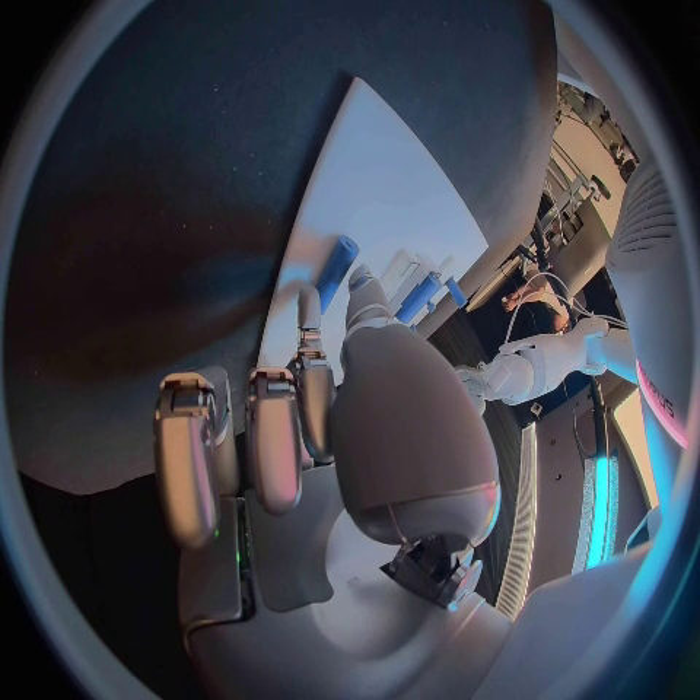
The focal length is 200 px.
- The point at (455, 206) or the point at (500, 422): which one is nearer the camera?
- the point at (455, 206)
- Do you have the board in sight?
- yes
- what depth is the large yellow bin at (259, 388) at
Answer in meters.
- not in the image
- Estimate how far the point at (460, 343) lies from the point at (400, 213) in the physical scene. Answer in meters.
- 2.151 m
